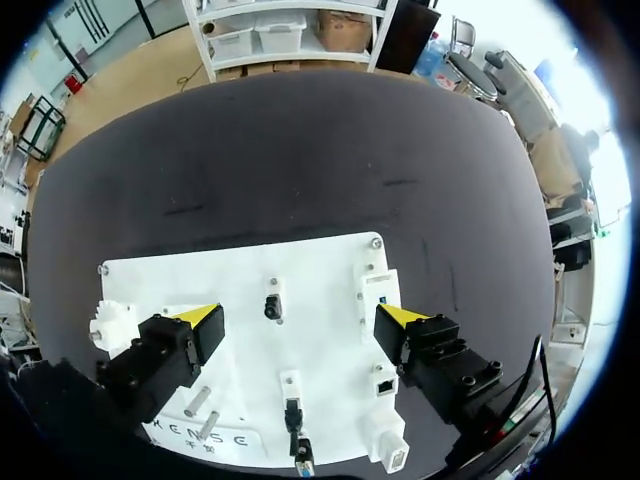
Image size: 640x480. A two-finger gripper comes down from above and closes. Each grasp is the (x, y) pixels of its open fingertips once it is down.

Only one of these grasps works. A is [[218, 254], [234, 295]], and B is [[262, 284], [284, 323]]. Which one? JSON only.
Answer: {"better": "B", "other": "misses"}

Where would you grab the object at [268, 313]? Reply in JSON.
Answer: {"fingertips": [[256, 304], [295, 301]]}

